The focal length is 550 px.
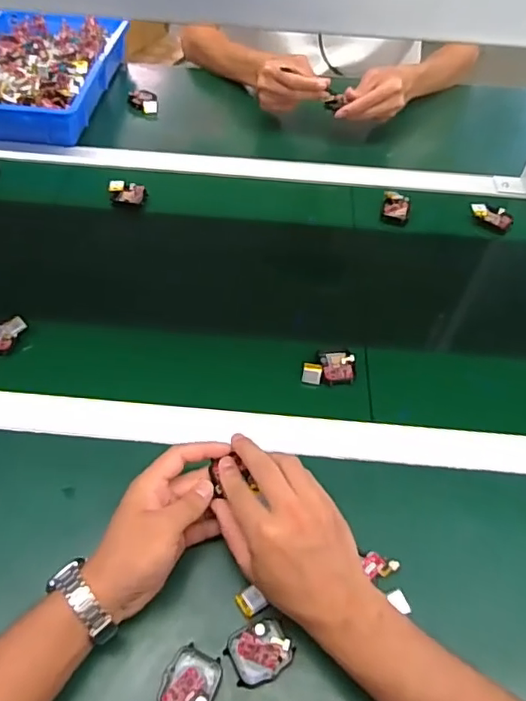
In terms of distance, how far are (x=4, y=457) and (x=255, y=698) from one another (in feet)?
0.938

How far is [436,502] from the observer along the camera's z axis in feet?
1.676

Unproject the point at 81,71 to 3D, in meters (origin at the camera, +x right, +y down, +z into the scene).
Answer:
(-0.288, -0.443, 0.850)

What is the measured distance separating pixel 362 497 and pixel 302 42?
851 millimetres

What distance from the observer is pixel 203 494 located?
1.438 feet

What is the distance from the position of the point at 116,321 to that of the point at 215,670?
49.6 cm

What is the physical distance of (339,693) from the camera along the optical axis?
41.0 centimetres

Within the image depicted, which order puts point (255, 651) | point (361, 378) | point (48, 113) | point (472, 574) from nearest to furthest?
point (255, 651)
point (472, 574)
point (361, 378)
point (48, 113)

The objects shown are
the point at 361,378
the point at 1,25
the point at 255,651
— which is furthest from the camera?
the point at 1,25

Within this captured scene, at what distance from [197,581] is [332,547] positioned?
12.5 cm

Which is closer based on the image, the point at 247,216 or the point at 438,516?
the point at 438,516

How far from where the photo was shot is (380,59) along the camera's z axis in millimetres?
1020

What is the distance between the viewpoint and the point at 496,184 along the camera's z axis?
802 millimetres

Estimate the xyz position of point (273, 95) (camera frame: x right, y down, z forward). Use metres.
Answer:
(0.015, -0.378, 0.809)

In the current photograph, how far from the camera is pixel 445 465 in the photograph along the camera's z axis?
20.69 inches

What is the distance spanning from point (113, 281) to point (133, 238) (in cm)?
6.7

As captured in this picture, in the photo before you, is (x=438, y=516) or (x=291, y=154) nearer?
(x=438, y=516)

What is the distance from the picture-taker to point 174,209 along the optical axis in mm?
761

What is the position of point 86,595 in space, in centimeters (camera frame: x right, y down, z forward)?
(-12.2, 16.9, 38.5)

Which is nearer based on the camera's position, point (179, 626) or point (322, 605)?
point (322, 605)

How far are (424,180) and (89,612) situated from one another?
0.695 m

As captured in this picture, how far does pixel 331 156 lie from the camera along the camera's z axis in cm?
92.7

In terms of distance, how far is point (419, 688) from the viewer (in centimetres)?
36.5
